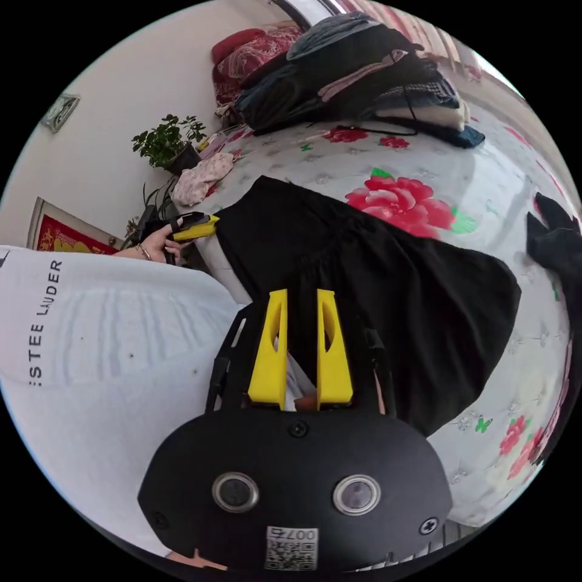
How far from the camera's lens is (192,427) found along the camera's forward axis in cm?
4.3

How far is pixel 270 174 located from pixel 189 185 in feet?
1.26

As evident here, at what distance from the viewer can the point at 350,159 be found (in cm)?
32.0

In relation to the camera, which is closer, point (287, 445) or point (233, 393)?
point (287, 445)

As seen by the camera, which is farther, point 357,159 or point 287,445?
point 357,159

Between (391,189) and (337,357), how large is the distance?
347mm

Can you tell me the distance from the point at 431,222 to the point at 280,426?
0.34m

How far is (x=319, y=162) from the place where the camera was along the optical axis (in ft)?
1.17

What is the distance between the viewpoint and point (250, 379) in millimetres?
65

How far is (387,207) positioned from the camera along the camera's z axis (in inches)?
9.87

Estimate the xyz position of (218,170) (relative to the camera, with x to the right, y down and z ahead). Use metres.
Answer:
(-0.285, -0.500, 0.525)

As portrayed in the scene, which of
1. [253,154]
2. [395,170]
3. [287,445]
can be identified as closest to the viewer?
[287,445]

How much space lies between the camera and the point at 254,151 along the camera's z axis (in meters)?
0.53

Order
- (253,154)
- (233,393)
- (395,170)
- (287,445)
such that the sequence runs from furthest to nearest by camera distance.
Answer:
(253,154), (395,170), (233,393), (287,445)

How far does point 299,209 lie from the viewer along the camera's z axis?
1.038 ft

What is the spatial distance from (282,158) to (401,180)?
1.190 feet

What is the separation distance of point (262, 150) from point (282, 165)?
22.0 cm

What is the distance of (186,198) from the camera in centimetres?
55.0

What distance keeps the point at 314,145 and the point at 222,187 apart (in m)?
0.35

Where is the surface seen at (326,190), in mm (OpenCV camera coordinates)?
(75, -229, 316)

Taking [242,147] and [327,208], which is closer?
[327,208]

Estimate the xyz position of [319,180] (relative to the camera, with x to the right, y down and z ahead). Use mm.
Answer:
(64, -267, 333)

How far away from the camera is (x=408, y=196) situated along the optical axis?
9.41 inches
